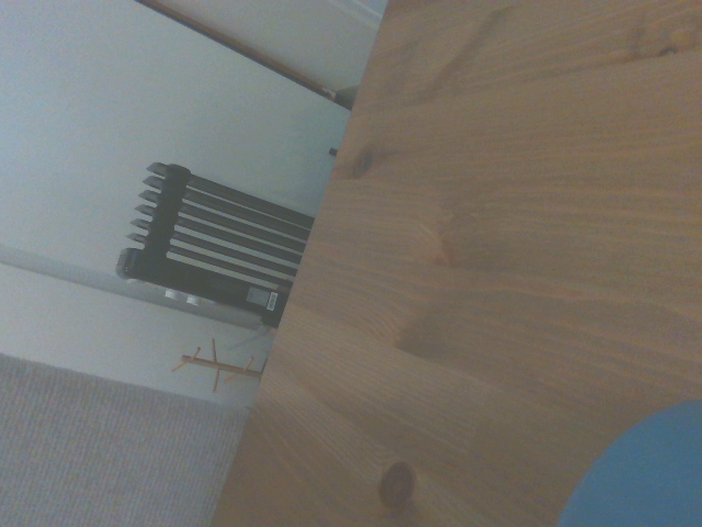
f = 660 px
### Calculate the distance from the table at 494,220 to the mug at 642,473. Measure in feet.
0.6 feet or so.

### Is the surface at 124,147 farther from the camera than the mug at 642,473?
Yes

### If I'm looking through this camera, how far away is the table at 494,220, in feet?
I'd say 1.0 feet.

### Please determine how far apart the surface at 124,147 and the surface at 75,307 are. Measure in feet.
roughly 2.0 feet

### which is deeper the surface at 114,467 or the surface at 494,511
The surface at 114,467 is further away.

